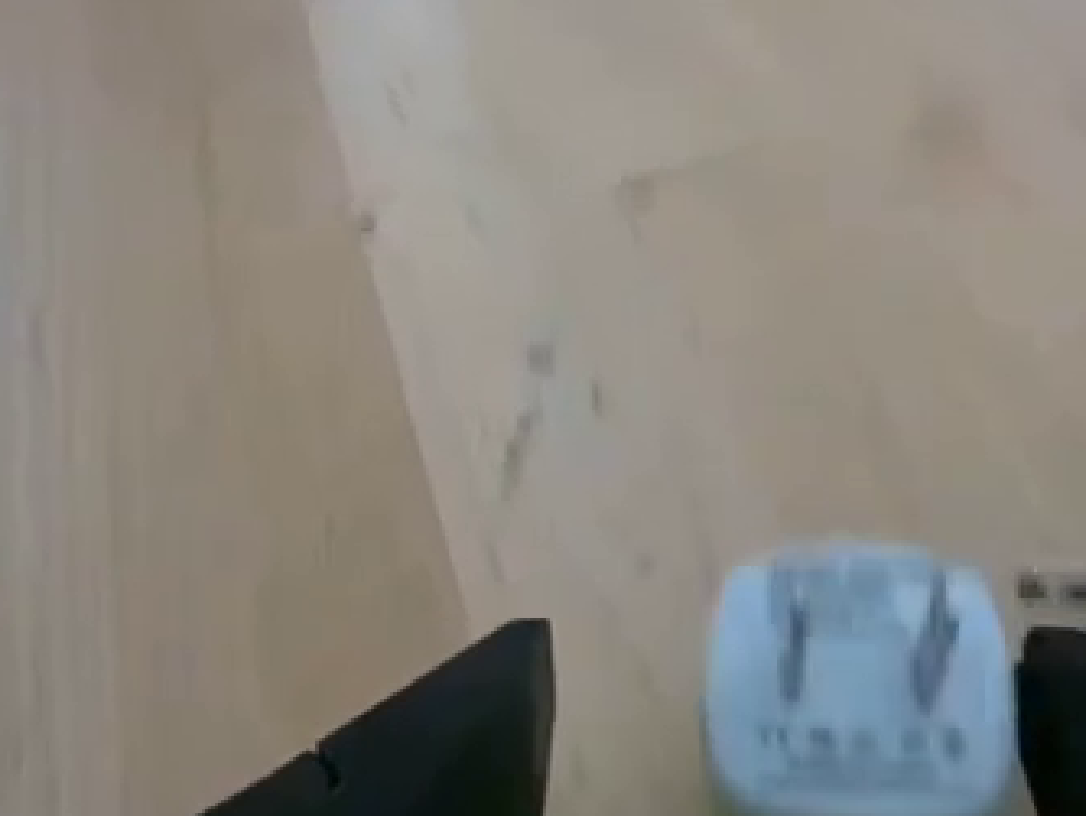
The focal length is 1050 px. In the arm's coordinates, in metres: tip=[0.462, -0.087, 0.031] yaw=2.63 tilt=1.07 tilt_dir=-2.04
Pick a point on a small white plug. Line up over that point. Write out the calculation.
Small white plug: at (847, 726)
Going straight down, the gripper lands at: (779, 659)
Error right in the image ≈ 0.005 m
Error up in the image ≈ -0.013 m
Image right, in the arm's axes = (cos(yaw), sin(yaw)) = (cos(2.63), sin(2.63)) = (-0.872, 0.490)
Image up, in the arm's axes = (-sin(yaw), cos(yaw)) = (-0.490, -0.872)
Move = error right * image right + error up * image up = 0.005 * (-0.872, 0.490) + (-0.013) * (-0.490, -0.872) = (0.002, 0.014) m
Target = tip + move = (0.462, -0.087) + (0.002, 0.014) = (0.464, -0.073) m
Length of the move = sqrt(0.002^2 + 0.014^2) = 0.014 m
Lined up to begin with (within 0.02 m)? 0.014 < 0.02, so yes
